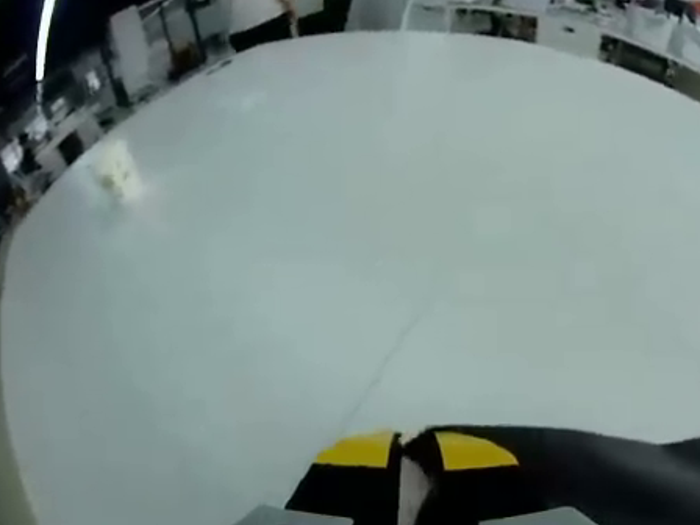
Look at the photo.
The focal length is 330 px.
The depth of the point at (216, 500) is 0.125 m.
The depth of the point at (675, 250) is 0.159 m.
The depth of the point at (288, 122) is 0.396 m.
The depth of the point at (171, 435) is 0.153 m.
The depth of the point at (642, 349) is 0.125 m.
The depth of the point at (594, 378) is 0.125 m.
